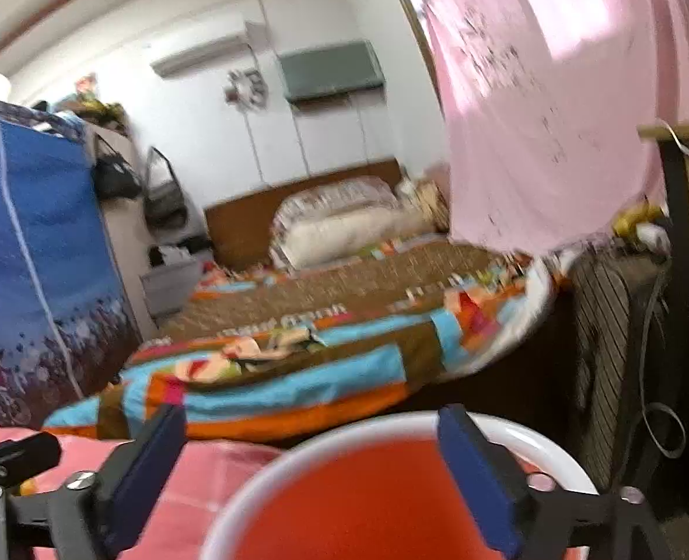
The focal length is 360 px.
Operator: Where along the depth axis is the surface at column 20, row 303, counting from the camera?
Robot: It's about 0.859 meters away.
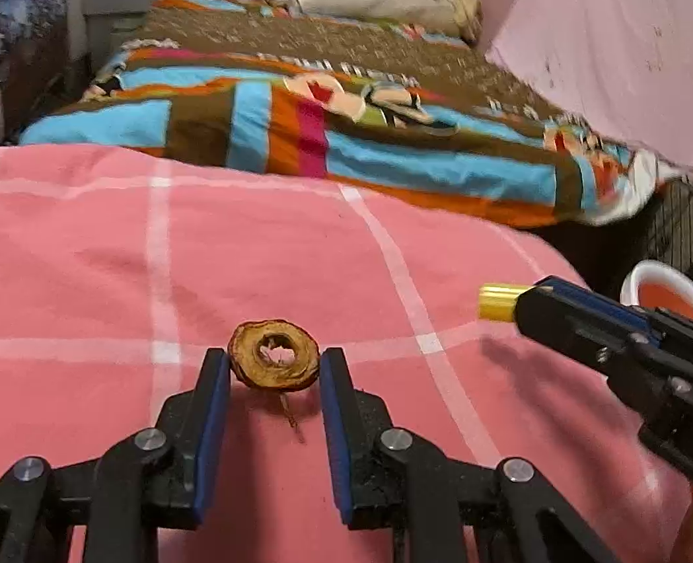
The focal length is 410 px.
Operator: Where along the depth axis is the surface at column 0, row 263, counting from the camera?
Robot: It's about 0.124 meters away.
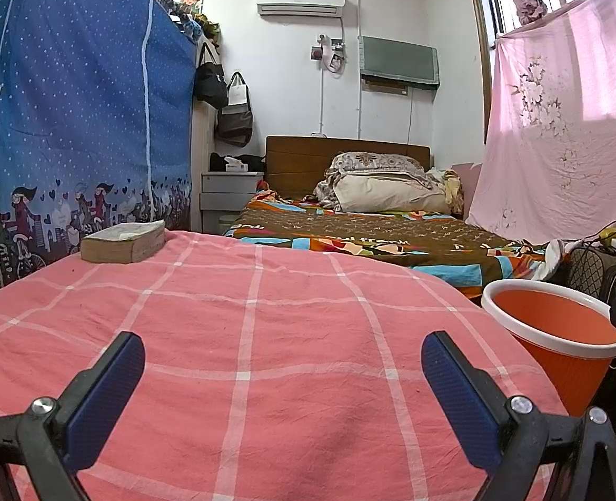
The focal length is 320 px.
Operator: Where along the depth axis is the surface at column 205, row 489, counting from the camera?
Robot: It's about 0.114 meters away.
